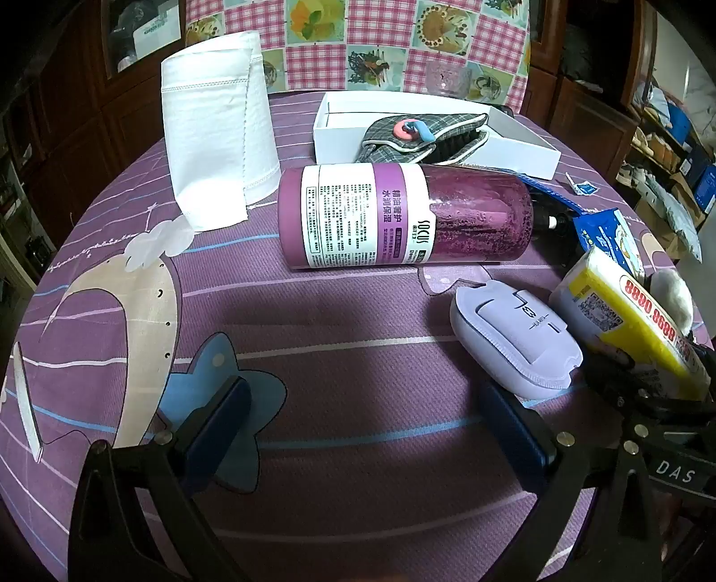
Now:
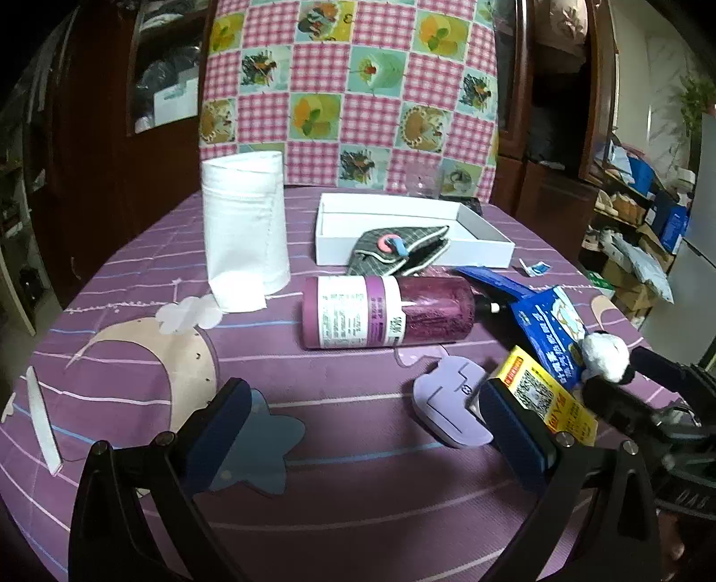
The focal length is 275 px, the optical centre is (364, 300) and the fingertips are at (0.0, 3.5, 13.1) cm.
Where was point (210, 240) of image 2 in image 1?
[171, 146]
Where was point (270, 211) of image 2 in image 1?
[244, 97]
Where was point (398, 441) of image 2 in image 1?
[419, 411]
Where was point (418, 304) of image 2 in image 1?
[454, 203]
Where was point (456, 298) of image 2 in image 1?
[508, 200]
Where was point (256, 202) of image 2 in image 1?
[223, 88]
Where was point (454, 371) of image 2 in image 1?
[507, 293]
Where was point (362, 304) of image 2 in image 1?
[369, 200]
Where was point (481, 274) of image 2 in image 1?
[527, 179]
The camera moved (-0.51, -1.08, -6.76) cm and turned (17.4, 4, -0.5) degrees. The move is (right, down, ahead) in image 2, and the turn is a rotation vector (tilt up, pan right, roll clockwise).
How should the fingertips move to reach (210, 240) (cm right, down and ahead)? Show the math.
In image 1: (171, 146)
Lens distortion: too large to triangulate
Depth ≈ 22.0 cm
Right of the camera ≈ -14.1 cm
Down from the camera ≈ -5.5 cm
From the fingertips = (right, down, depth) − fingertips = (-14.1, -5.5, 22.0) − (0.0, 3.5, 13.1) = (-14.1, -9.0, 8.9) cm
If I closed now, would that point be between the fingertips? no
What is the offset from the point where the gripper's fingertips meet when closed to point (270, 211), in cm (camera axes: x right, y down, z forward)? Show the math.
In image 1: (244, 97)
Lens distortion: too large to triangulate
Depth ≈ 23.3 cm
Right of the camera ≈ -8.6 cm
Down from the camera ≈ -8.2 cm
From the fingertips = (right, down, depth) − fingertips = (-8.6, -8.2, 23.3) − (0.0, 3.5, 13.1) = (-8.6, -11.7, 10.2) cm
If I closed now, would that point be between the fingertips? no
